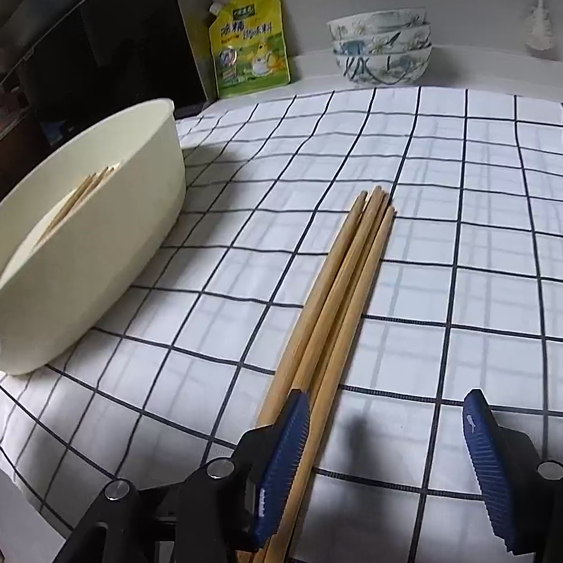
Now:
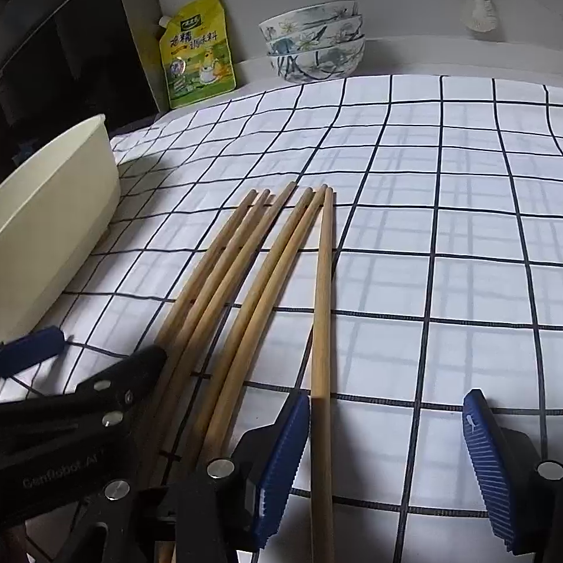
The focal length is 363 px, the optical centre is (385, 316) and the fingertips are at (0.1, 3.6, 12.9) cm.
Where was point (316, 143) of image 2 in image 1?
[402, 152]
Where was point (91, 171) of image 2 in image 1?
[163, 156]
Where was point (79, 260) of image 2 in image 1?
[150, 252]
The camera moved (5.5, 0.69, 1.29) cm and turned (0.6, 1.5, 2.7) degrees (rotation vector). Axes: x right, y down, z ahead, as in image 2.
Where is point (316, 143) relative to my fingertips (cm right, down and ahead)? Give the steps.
Same point in image 1: (402, 152)
Lens distortion: too large to triangulate
Estimated depth ≈ 26.4 cm
Right of the camera ≈ -5.5 cm
Down from the camera ≈ -13.9 cm
Offset = (right, down, depth) - fingertips = (-5.5, -13.9, 26.4) - (0.1, 3.6, 12.9) = (-5.6, -17.5, 13.5) cm
If I closed now, would that point be between the fingertips? no
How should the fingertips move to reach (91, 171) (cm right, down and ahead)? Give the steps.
Same point in image 1: (163, 156)
Lens distortion: too large to triangulate
Estimated depth ≈ 18.6 cm
Right of the camera ≈ -21.9 cm
Down from the camera ≈ -10.8 cm
Offset = (right, down, depth) - fingertips = (-21.9, -10.8, 18.6) - (0.1, 3.6, 12.9) = (-22.0, -14.4, 5.7) cm
If I closed now, would that point be between the fingertips? no
